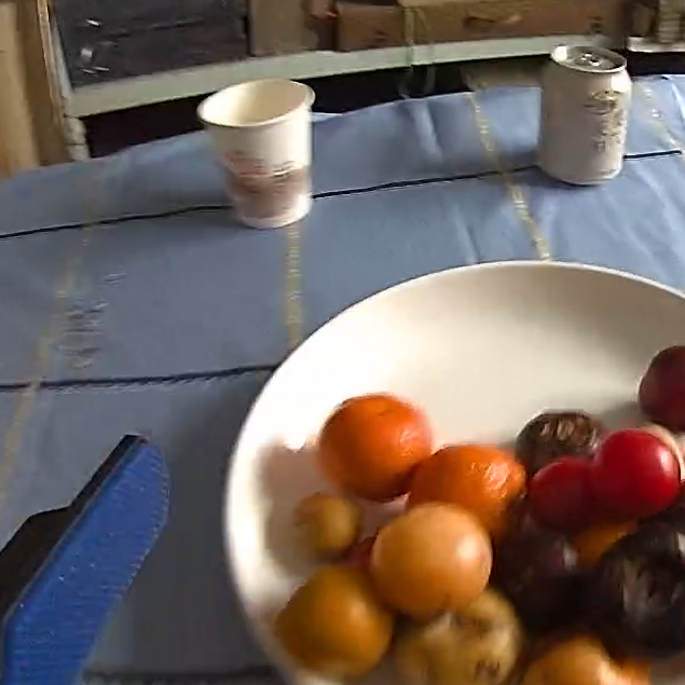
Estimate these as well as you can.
Prompt: In the real world, how wide is the paper cup? (Unit: meters)
Response: Around 0.059 m across.

Prompt: Please tell me the depth of the bowl as seen from the camera. (Unit: meters)
Response: I'd say 0.333 m.

Prompt: Let me know the depth of the white can. (Unit: meters)
Response: 0.434 m from the camera.

Prompt: What distance separates the worktop at column 13, row 303 from the paper cup at column 261, row 151? (Unit: meters)
Response: Looks like 0.193 m.

Prompt: What's your best estimate of how long the paper cup is? (Unit: meters)
Response: Looks like 0.098 m.

Prompt: How far away does the paper cup sit from the point where this was shot? (Unit: meters)
Response: Maybe 0.391 m.

Prompt: Along its longest axis, how long is the white can? (Unit: meters)
Response: Approximately 0.097 m.

